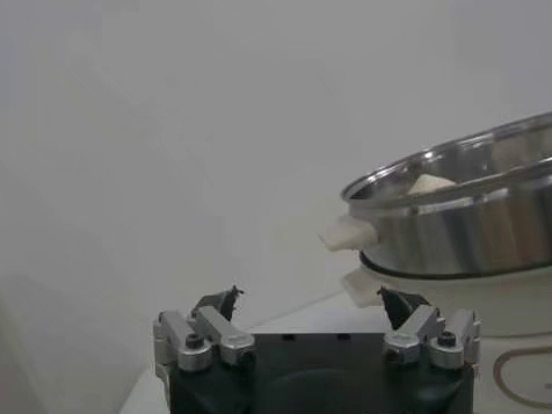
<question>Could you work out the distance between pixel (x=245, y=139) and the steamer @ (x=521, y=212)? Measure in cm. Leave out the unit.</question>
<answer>45.2</answer>
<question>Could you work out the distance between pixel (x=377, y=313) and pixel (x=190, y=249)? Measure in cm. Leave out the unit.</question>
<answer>32.0</answer>
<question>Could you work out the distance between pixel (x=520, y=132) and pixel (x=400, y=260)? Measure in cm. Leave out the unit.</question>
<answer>26.2</answer>
